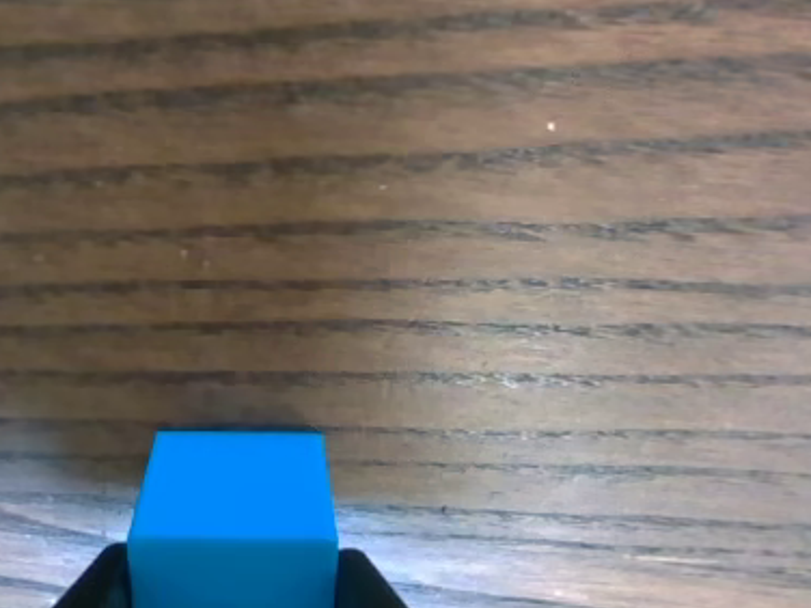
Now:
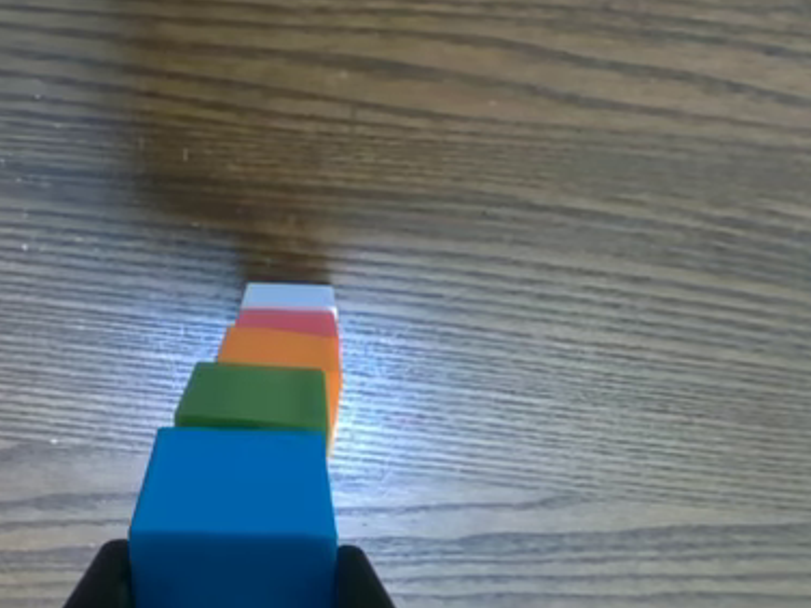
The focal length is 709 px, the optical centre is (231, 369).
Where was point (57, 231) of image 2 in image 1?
out of view
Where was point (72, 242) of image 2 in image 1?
out of view
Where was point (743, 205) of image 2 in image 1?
out of view
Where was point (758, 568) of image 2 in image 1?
out of view
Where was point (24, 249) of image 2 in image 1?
out of view
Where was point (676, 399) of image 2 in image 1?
out of view
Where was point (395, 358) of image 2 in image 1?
out of view
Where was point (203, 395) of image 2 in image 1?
moved
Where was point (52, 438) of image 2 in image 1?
out of view
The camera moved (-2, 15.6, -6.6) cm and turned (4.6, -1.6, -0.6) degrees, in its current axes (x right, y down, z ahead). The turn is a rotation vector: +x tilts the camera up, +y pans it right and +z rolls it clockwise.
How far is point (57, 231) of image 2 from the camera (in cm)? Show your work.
Same point in image 1: out of view, so can't triangulate
Depth by eye ≈ 21.3 cm
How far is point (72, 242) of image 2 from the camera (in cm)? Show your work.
Same point in image 1: out of view, so can't triangulate
Depth by eye ≈ 21.4 cm
